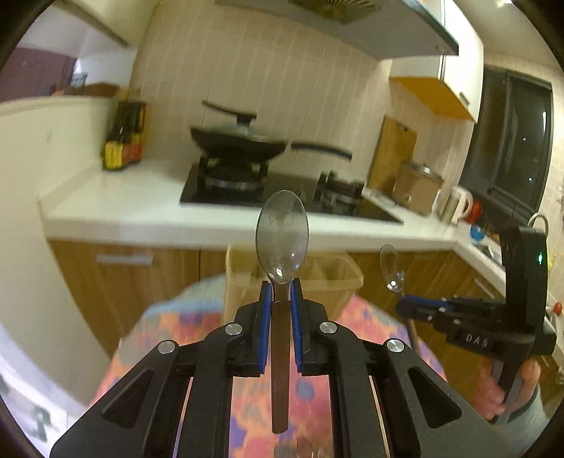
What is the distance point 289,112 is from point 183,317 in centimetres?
92.4

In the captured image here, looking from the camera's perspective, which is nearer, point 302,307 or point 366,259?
point 302,307

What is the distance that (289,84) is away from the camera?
81.5 centimetres

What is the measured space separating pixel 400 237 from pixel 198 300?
1.935 feet

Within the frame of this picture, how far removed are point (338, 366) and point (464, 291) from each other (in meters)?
1.104

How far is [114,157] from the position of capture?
1.713 feet

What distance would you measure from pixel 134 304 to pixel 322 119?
1.071 m

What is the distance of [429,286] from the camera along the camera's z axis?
924 mm

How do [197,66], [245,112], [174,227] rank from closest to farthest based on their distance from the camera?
[174,227]
[245,112]
[197,66]

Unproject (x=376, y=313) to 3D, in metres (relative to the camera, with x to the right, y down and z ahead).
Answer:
(0.219, 0.184, 0.445)

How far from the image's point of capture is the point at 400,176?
1.008 metres

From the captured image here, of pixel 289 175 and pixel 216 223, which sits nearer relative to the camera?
pixel 216 223

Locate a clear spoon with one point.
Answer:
(282, 236)

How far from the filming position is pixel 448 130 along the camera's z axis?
1.036 metres

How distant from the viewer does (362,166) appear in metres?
1.150

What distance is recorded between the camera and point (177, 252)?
0.420 metres

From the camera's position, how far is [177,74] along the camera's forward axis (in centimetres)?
64.5

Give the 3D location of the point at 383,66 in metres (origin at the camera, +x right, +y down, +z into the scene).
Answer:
(0.574, -0.947, 0.847)
